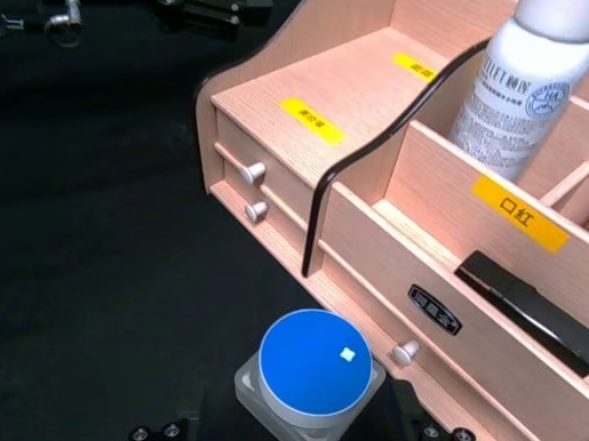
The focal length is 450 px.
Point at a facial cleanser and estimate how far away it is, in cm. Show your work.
Pixel: (536, 73)
Edges: (496, 33), (578, 83)
Apparent size = sqrt((578 - 496)**2 + (83 - 33)**2) = 96 px
Actual size ~ 4.2 cm
Depth = focal length * actual size / apparent size = 450 * 4.2 / 96 = 19.7 cm
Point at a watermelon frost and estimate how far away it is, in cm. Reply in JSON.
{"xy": [315, 376], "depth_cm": 20.7}
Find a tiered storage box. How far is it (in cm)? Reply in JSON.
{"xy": [360, 91], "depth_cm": 30.0}
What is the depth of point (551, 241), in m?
0.212
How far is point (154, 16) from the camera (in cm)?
29.8
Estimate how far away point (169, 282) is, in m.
0.298
